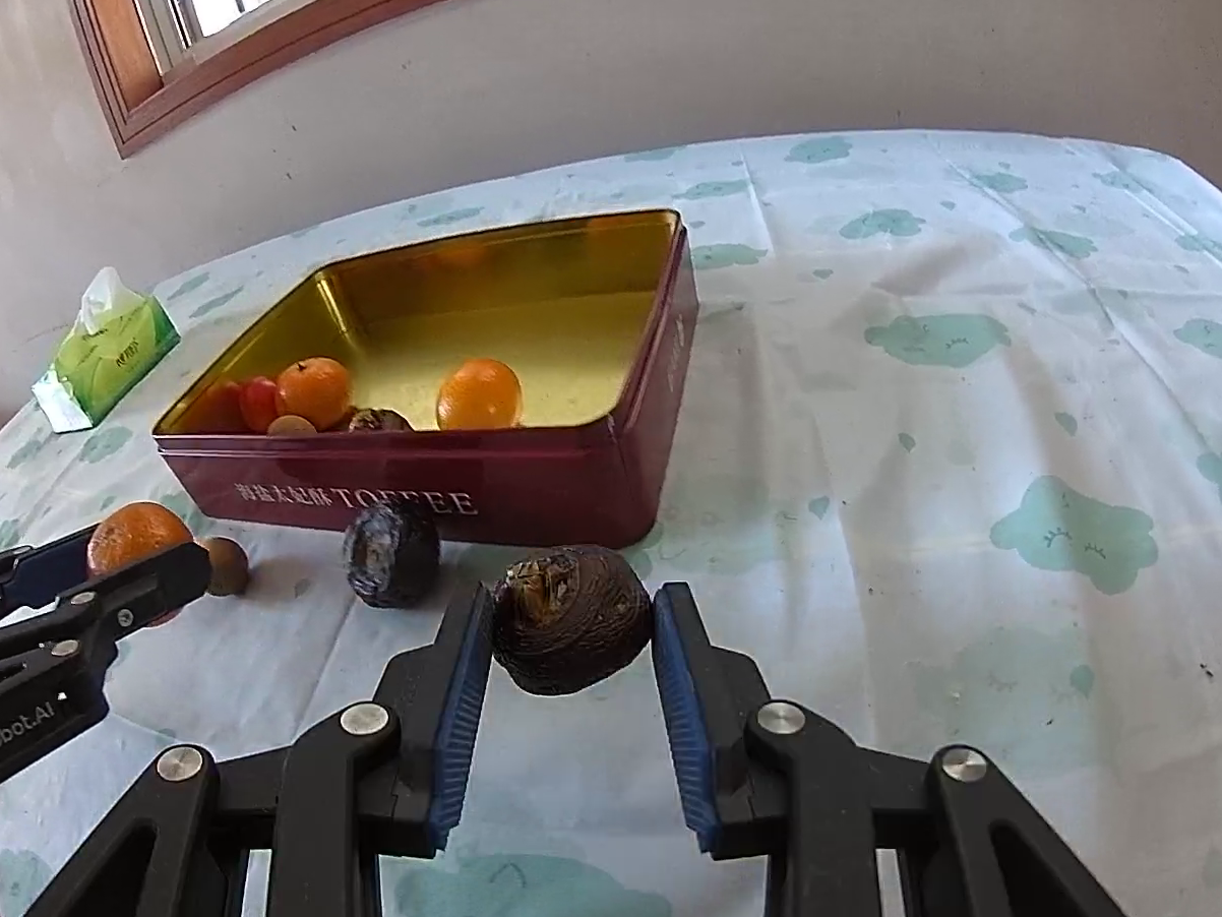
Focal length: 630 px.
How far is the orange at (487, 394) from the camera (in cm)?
25.5
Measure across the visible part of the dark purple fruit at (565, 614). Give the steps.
Actual size ~ 2.8 cm
Edge pixels: (535, 554), (598, 680)
Size in pixels = sqrt((598 - 535)**2 + (680 - 554)**2) = 141 px
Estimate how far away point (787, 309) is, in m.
0.295
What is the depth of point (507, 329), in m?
0.345
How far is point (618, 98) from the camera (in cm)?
64.3
